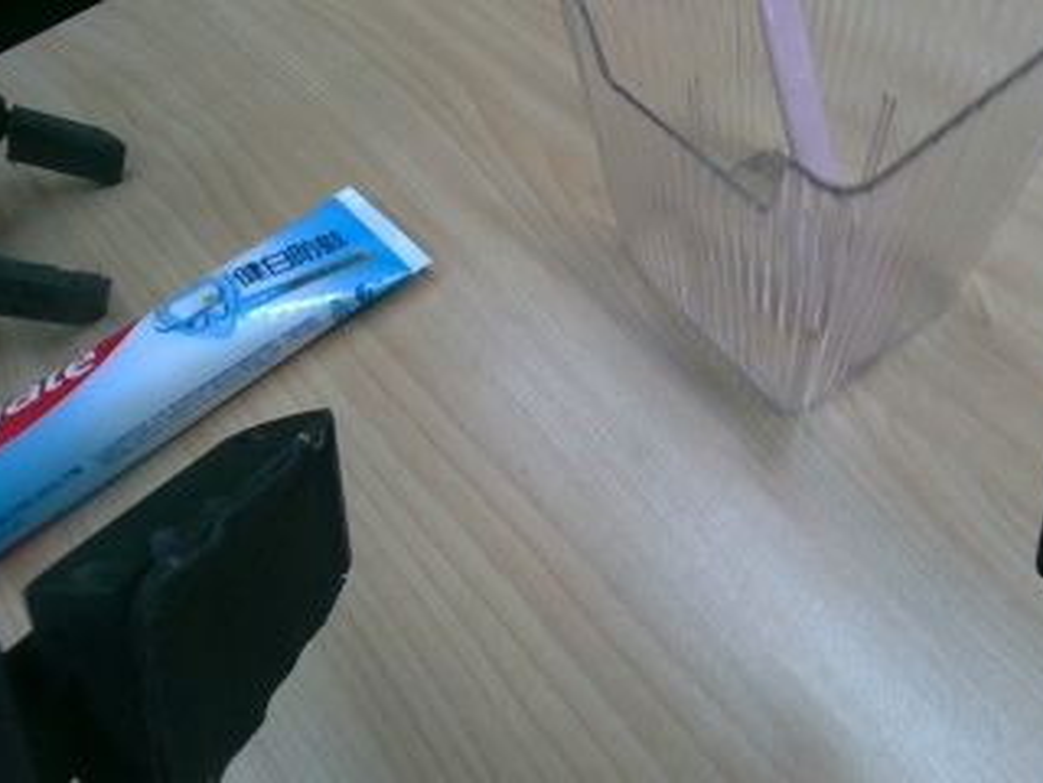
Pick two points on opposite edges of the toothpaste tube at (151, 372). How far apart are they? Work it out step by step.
True span ~ 3.9 cm
Edges: (125, 330), (186, 426)
Span in pixels = sqrt((186 - 125)**2 + (426 - 330)**2) = 114 px
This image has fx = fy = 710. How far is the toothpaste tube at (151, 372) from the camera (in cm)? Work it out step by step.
Distance = focal length * true span / span in pixels = 710 * 3.9 / 114 = 24.3 cm
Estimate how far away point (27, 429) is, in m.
0.232
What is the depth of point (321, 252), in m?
0.270
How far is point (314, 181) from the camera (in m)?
0.312
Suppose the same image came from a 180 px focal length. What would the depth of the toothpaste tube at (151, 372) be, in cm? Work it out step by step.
Distance = focal length * true span / span in pixels = 180 * 3.9 / 114 = 6.2 cm
